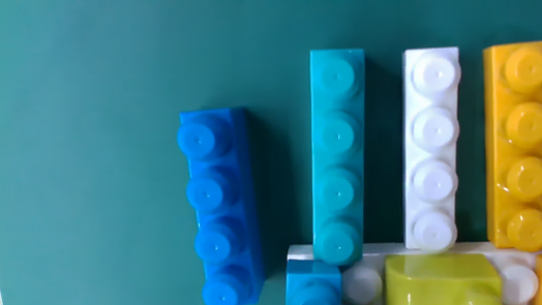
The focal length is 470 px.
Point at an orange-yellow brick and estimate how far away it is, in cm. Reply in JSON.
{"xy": [517, 62], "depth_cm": 26.5}
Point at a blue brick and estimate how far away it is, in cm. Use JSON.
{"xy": [212, 135], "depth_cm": 26.1}
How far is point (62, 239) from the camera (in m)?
0.345
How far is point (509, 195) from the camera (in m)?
0.291
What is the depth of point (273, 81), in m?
0.310
